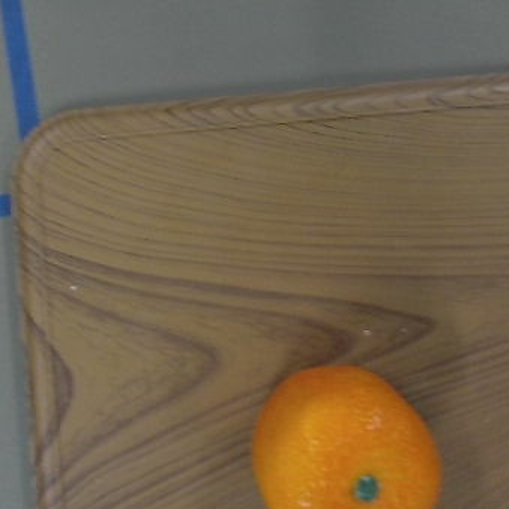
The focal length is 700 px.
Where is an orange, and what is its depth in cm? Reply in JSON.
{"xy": [341, 445], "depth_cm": 26.7}
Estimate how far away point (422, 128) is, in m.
0.315
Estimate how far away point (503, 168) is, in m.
0.317
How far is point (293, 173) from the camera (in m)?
0.314
